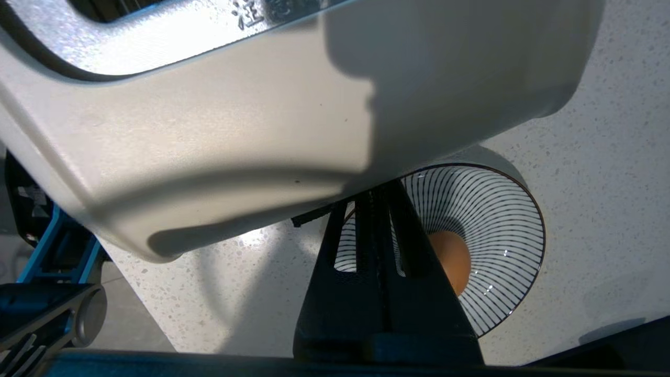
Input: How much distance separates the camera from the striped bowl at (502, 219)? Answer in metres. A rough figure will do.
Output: 0.27 m
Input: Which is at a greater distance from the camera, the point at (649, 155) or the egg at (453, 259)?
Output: the point at (649, 155)
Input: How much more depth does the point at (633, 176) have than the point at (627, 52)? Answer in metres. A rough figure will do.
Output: 0.05 m
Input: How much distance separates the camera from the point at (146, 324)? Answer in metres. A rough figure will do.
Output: 1.07 m
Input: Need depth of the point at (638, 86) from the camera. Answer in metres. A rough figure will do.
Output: 0.25 m
